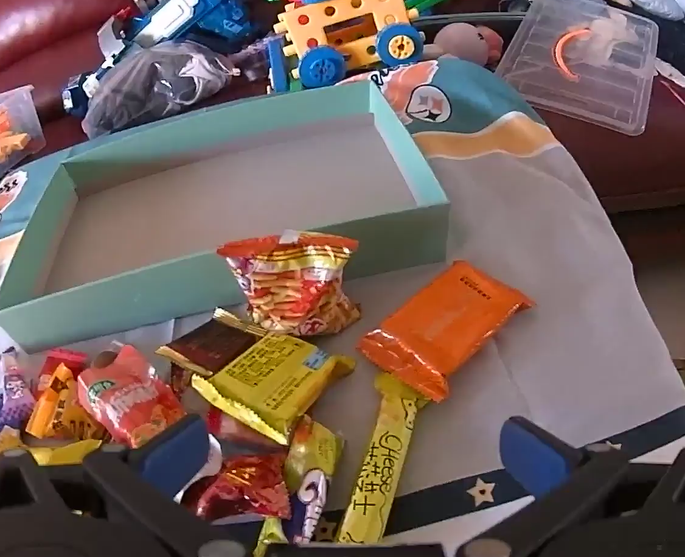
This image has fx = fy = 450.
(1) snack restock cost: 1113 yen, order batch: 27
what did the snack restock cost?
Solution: The snack restock cost 1113 yen.
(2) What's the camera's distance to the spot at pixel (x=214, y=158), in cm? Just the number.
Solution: 49.4
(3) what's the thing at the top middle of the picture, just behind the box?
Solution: yellow toy vehicle with blue wheels
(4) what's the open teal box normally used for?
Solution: It's normally used for holding or storing things.
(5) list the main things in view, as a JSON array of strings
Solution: ["teal box", "wrapped snacks", "toy vehicle with blue wheels", "clear plastic container", "patterned cloth", "dark red sofa", "gripper jaws"]
